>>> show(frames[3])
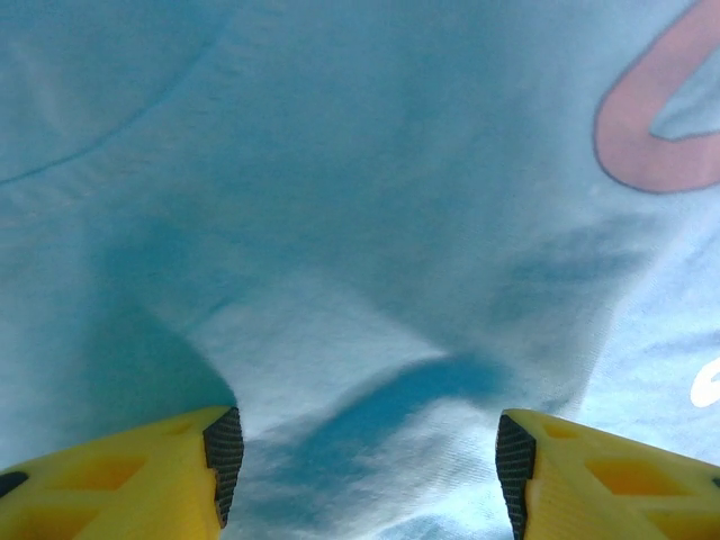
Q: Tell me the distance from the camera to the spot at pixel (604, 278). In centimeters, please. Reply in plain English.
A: As far as I can tell, the spot at pixel (604, 278) is 11.1cm from the camera.
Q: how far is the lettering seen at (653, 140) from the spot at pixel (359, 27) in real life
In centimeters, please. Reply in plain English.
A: Going straight from the spot at pixel (359, 27) to the lettering seen at (653, 140) covers 7.2cm.
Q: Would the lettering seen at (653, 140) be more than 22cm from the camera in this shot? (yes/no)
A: No
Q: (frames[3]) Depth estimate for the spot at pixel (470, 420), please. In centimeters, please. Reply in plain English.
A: Along the camera's viewing axis, the spot at pixel (470, 420) is 11.5cm out.
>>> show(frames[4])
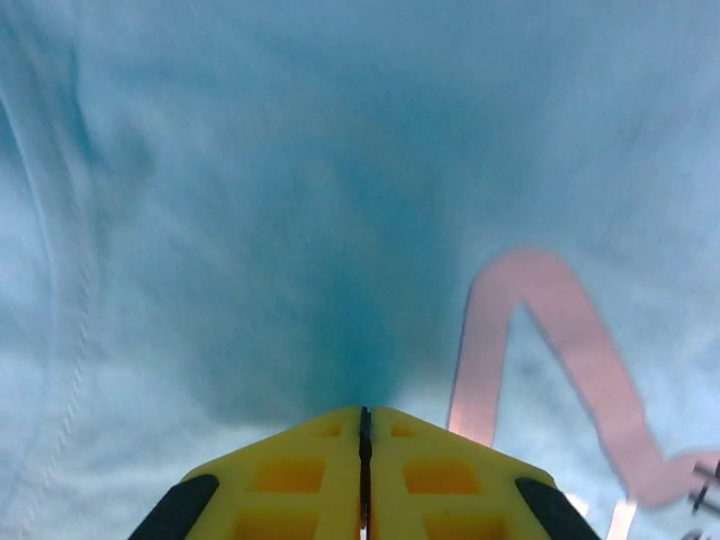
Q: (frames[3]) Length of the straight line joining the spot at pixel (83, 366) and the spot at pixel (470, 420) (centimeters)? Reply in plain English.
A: The straight-line distance between the spot at pixel (83, 366) and the spot at pixel (470, 420) is 9.0cm.
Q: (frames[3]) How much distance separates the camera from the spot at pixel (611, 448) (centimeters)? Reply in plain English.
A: The z-distance from the camera to the spot at pixel (611, 448) is 7.0cm.
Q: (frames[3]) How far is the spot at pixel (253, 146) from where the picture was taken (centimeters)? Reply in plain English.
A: The spot at pixel (253, 146) appears at a camera distance of 7.8cm.
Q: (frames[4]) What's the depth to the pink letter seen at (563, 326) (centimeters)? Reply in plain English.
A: Seen from the camera, the pink letter seen at (563, 326) lies at a depth of 10.3cm.
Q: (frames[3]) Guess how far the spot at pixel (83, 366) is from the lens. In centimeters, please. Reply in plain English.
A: The spot at pixel (83, 366) sits 8.3cm from the camera.
